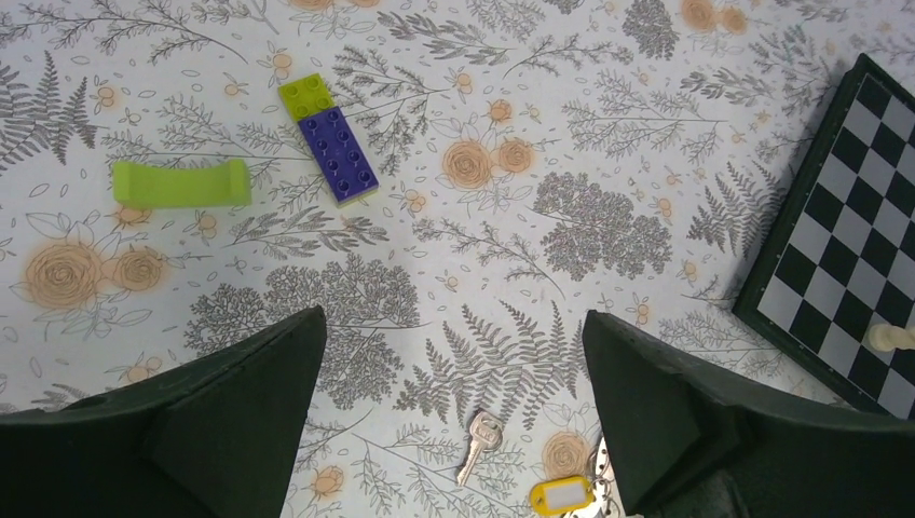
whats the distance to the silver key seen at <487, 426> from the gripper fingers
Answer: Roughly 216 mm
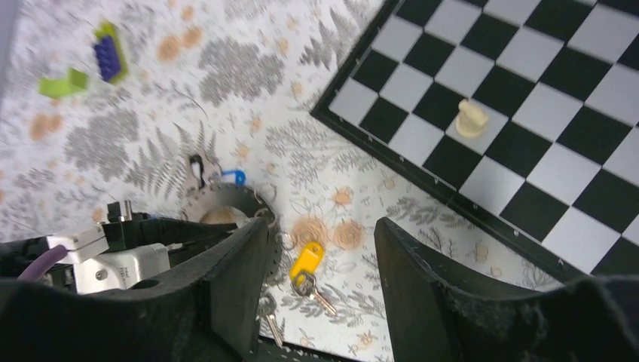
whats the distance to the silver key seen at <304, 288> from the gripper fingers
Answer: Roughly 202 mm
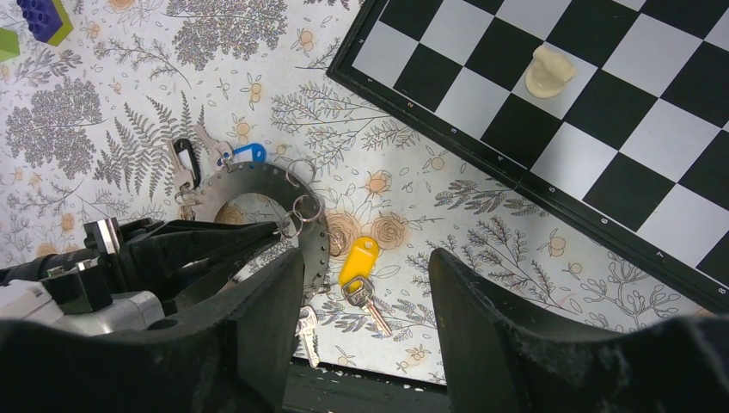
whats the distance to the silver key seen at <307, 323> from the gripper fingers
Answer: Roughly 189 mm
